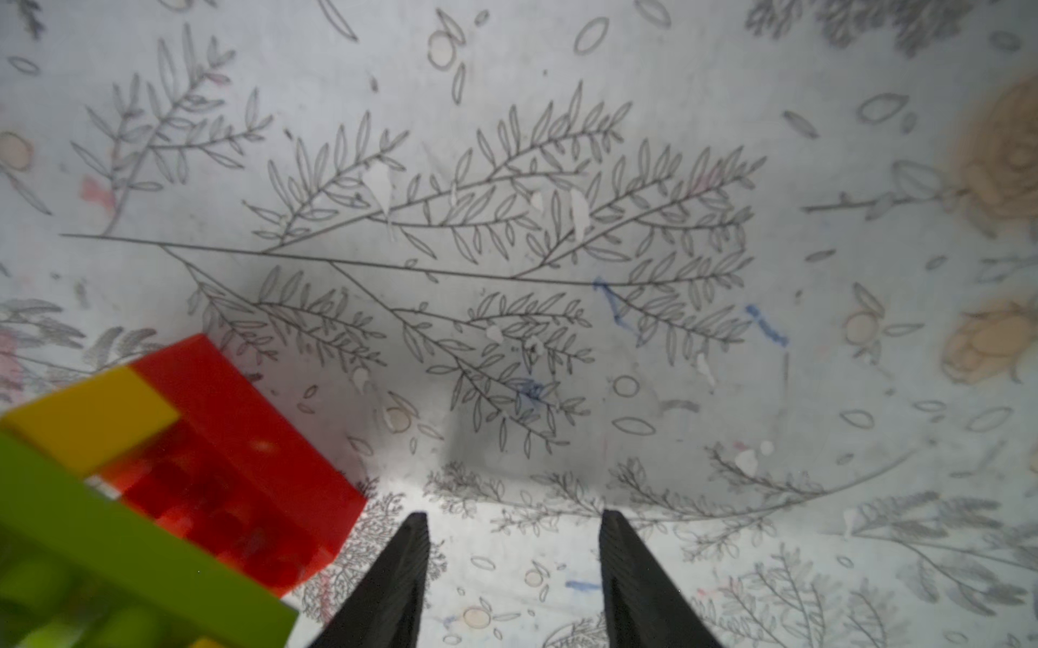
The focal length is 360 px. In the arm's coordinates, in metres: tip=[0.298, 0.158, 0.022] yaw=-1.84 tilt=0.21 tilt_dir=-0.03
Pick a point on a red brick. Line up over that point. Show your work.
Red brick: pixel (240, 425)
Where the gripper would land: (518, 499)
Offset right in the image ~ -0.071 m
Offset up in the image ~ 0.026 m
Image right, in the arm's axes = (cos(yaw), sin(yaw)) = (cos(-1.84), sin(-1.84)) = (-0.266, -0.964)
Image up, in the arm's axes = (-sin(yaw), cos(yaw)) = (0.964, -0.266)
Move = offset right * image right + offset up * image up = -0.071 * (-0.266, -0.964) + 0.026 * (0.964, -0.266) = (0.044, 0.062) m
Goal = tip + move = (0.298, 0.158) + (0.044, 0.062) = (0.342, 0.220) m
Distance to move = sqrt(0.044**2 + 0.062**2) = 0.076 m
Already lined up (within 0.02 m)? 0.076 >= 0.02, so no
